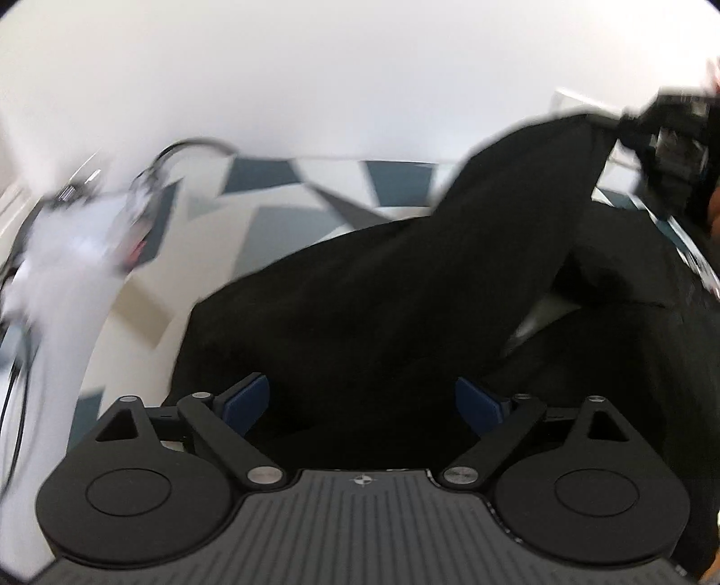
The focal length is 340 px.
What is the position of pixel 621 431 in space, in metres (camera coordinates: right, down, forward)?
(0.071, 0.036, 0.066)

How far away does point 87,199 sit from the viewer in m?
0.373

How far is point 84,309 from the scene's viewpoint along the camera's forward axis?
25.7cm

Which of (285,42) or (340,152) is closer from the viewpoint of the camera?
(285,42)

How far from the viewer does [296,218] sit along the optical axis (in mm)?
362

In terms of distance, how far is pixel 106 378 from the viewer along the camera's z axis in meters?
0.220

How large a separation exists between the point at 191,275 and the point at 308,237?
0.128 metres

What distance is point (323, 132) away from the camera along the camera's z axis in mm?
417

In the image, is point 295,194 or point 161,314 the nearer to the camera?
point 161,314

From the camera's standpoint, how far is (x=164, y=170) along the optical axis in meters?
0.401

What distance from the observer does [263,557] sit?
3.9 cm

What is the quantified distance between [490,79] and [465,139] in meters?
0.102

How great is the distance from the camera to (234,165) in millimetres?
416

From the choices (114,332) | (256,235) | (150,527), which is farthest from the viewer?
(256,235)

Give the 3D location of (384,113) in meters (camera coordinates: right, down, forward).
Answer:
(0.032, -0.250, 0.401)

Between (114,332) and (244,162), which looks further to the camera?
(244,162)

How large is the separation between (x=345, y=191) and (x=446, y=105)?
0.189 metres

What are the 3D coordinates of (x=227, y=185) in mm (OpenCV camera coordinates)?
(-173, -150, 395)

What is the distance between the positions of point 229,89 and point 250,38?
0.076 m

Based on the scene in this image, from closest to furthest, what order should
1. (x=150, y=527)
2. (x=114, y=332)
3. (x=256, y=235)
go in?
(x=150, y=527) < (x=114, y=332) < (x=256, y=235)

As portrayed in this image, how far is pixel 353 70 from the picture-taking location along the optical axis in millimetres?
353

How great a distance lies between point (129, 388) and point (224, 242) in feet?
0.593

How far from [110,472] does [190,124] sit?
469 millimetres
